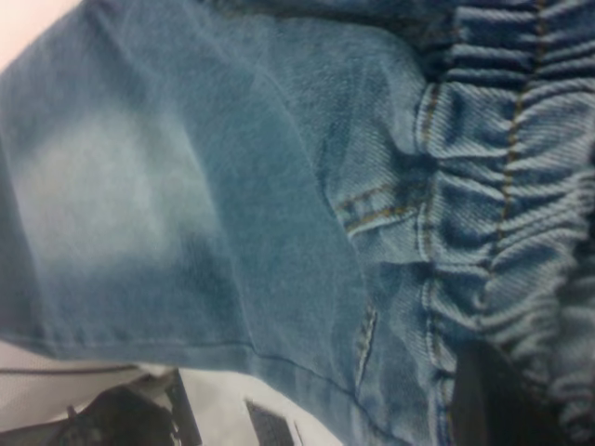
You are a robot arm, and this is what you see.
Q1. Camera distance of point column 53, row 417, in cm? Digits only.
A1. 262.5

